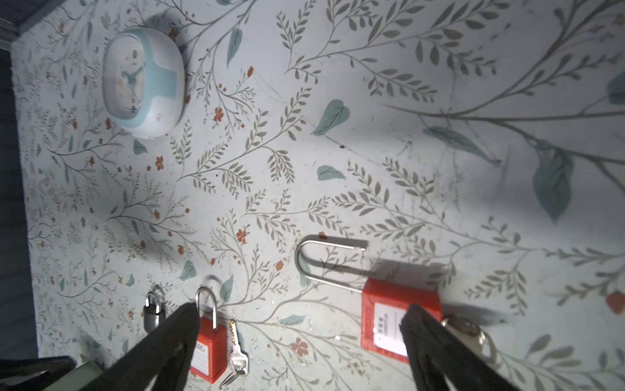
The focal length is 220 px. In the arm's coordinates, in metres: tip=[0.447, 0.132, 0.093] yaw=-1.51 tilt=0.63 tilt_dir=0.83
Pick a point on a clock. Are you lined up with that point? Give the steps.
Clock: pixel (143, 80)
Where the gripper would land if lowered vertically: (347, 257)
Error right in the picture ≈ -0.190 m
Error up in the picture ≈ 0.146 m
Picture right, in the arm's axes = (cos(yaw), sin(yaw)) = (cos(-1.51), sin(-1.51)) = (0.061, -0.998)
Picture up, in the arm's axes = (-sin(yaw), cos(yaw)) = (0.998, 0.061)
Move = error right × picture right + error up × picture up = -0.190 × (0.061, -0.998) + 0.146 × (0.998, 0.061) = (0.134, 0.199) m
Goal = tip + move = (0.447, 0.132) + (0.134, 0.199) = (0.581, 0.331) m
Length of the move = √(0.134² + 0.199²) = 0.240 m
Lined up (within 0.02 m)? 0.240 ≥ 0.02, so no
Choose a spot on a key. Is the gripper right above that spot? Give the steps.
Key: pixel (465, 326)
Where the gripper would land if lowered vertically: (347, 257)
Error right in the picture ≈ 0.074 m
Error up in the picture ≈ -0.030 m
Picture right, in the arm's axes = (cos(yaw), sin(yaw)) = (cos(-1.51), sin(-1.51)) = (0.061, -0.998)
Picture up, in the arm's axes = (-sin(yaw), cos(yaw)) = (0.998, 0.061)
Move = error right × picture right + error up × picture up = 0.074 × (0.061, -0.998) + (-0.030) × (0.998, 0.061) = (-0.025, -0.076) m
Goal = tip + move = (0.447, 0.132) + (-0.025, -0.076) = (0.422, 0.056) m
Length of the move = √((-0.025)² + (-0.076)²) = 0.080 m
Lined up (within 0.02 m)? 0.080 ≥ 0.02, so no
